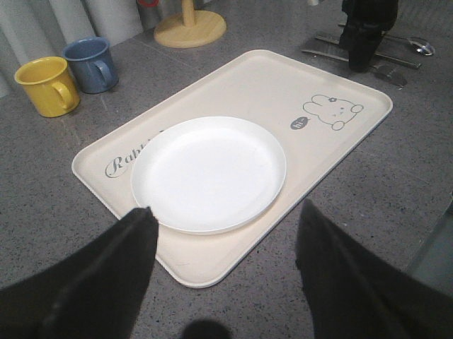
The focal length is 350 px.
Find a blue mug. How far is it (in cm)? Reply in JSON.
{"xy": [87, 54], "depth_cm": 58.0}
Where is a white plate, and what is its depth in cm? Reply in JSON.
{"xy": [211, 172], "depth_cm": 42.6}
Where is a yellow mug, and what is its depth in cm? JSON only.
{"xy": [44, 78], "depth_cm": 54.4}
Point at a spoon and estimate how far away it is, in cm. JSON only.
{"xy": [384, 72], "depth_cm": 54.9}
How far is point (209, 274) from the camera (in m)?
0.336
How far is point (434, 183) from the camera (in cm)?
39.1
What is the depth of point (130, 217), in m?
0.106
